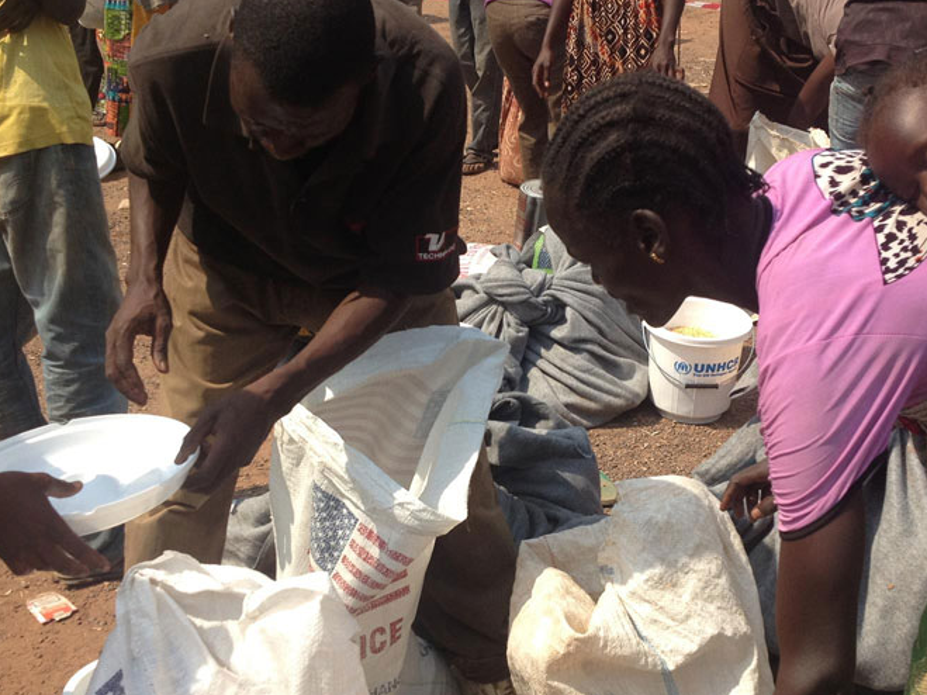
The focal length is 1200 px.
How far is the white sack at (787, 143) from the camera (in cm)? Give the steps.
Edge pixels: (747, 143), (829, 143)
True span ≈ 31.4 cm
Span in the image = 829 - 747 = 82 px
Distance from the camera = focal length × true span / span in the image = 1200 × 31.4 / 82 = 459.5 cm
